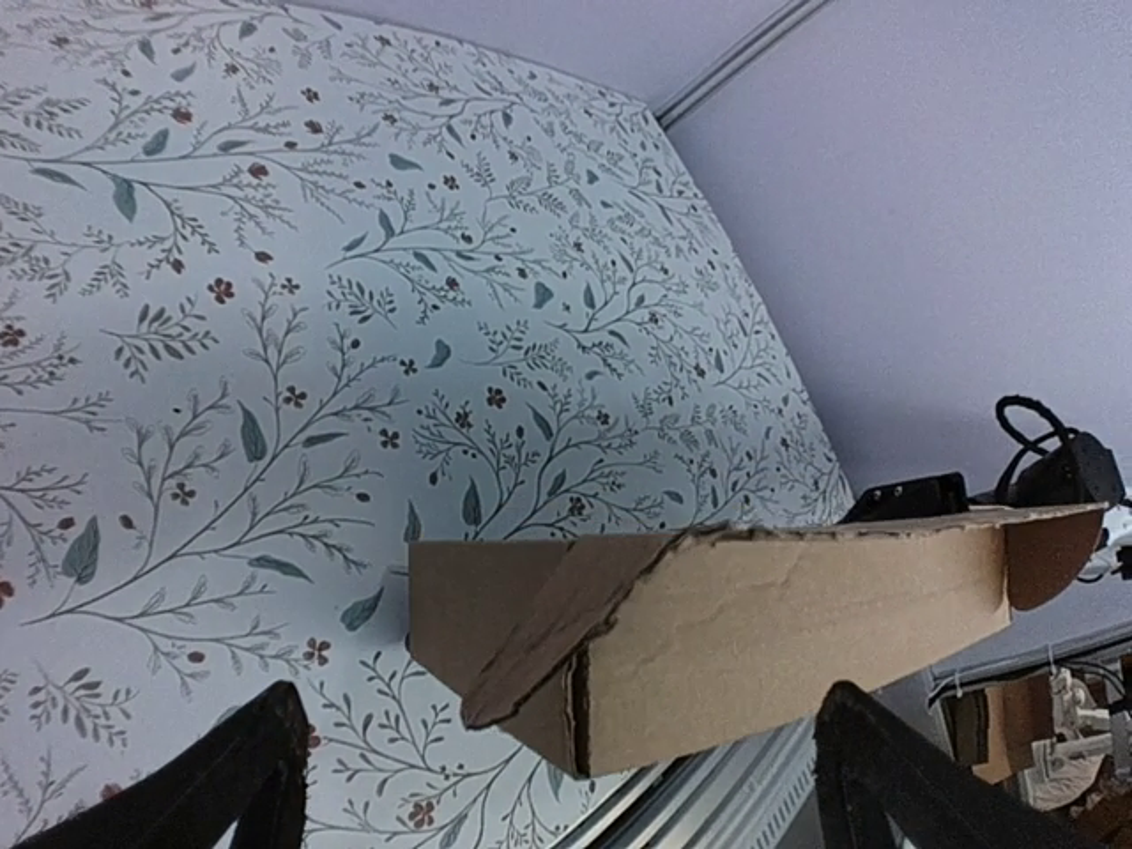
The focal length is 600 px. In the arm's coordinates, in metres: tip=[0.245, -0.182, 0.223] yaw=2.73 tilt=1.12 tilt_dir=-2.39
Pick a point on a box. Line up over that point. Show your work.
Box: at (623, 653)
Where the gripper would land: (259, 708)
Gap right in the picture: about 0.037 m
Gap up in the picture: about 0.018 m
Picture right, in the arm's axes = (cos(yaw), sin(yaw)) = (cos(2.73), sin(2.73)) = (-0.916, 0.400)
Picture up, in the arm's axes = (-sin(yaw), cos(yaw)) = (-0.400, -0.916)
Move = gap right * picture right + gap up * picture up = 0.037 * (-0.916, 0.400) + 0.018 * (-0.400, -0.916) = (-0.041, -0.002) m
Goal = tip + move = (0.245, -0.182) + (-0.041, -0.002) = (0.204, -0.184) m
Length of the move = sqrt((-0.041)^2 + (-0.002)^2) = 0.041 m
Already lined up (within 0.02 m)? 0.041 >= 0.02, so no
